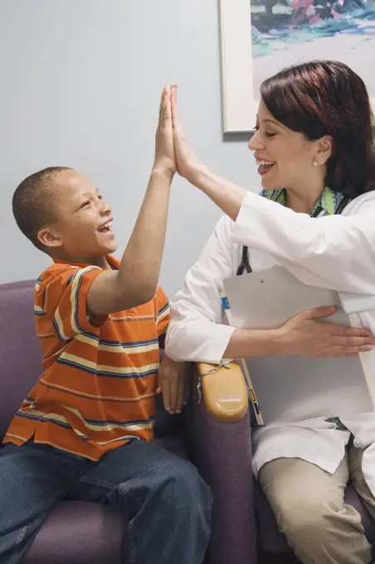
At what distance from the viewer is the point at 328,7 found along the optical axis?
189 cm

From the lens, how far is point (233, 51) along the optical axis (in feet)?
6.09

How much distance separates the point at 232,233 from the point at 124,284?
0.29 meters

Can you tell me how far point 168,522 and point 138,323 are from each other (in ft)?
1.52

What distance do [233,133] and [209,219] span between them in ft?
0.95

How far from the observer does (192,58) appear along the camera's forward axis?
1.87m

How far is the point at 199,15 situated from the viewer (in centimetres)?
186

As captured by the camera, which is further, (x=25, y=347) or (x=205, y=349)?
(x=25, y=347)

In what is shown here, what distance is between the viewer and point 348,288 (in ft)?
3.94

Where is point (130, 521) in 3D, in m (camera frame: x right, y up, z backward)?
(-0.11, -0.47, -1.14)

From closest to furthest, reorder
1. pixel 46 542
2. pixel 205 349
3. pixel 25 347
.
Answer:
pixel 46 542 → pixel 205 349 → pixel 25 347

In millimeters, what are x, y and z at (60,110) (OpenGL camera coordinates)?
(-406, 546, -1848)

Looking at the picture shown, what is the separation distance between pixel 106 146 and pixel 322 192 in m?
0.76

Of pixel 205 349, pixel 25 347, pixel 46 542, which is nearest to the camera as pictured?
pixel 46 542

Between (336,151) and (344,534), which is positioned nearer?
(344,534)

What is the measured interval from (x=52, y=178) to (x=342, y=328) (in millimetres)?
737

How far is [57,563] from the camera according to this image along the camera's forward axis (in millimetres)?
1099

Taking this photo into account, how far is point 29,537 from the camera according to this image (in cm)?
112

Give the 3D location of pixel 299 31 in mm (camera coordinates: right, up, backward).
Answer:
(366, 813, -1886)

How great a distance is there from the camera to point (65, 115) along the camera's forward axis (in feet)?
6.07

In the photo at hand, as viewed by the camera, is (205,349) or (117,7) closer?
(205,349)

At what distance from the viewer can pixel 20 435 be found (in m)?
1.33

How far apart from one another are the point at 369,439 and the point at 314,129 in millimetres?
720
